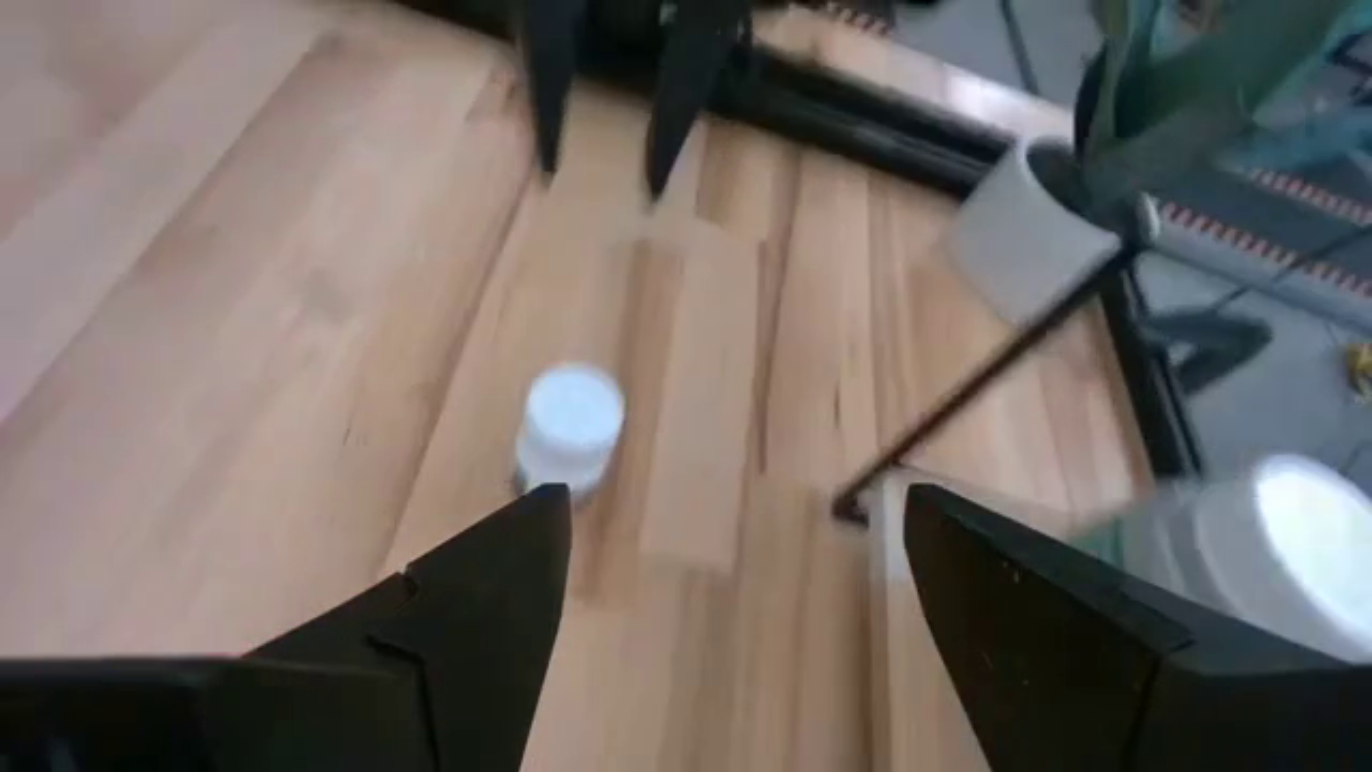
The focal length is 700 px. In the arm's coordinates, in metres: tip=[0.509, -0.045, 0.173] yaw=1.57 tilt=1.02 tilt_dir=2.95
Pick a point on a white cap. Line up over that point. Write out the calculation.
White cap: pixel (573, 406)
Spot straight below the gripper: (569, 723)
Error right in the picture ≈ -0.018 m
Error up in the picture ≈ 0.085 m
Picture right, in the arm's axes = (cos(yaw), sin(yaw)) = (cos(1.57), sin(1.57)) = (0.001, 1.000)
Picture up, in the arm's axes = (-sin(yaw), cos(yaw)) = (-1.000, 0.001)
Move = error right · picture right + error up · picture up = -0.018 · (0.001, 1.000) + 0.085 · (-1.000, 0.001) = (-0.085, -0.018) m
New position = tip + move = (0.509, -0.045) + (-0.085, -0.018) = (0.424, -0.063) m
Length of the move = √((-0.085)² + (-0.018)²) = 0.087 m
Lined up already (within 0.02 m)? 0.087 ≥ 0.02, so no
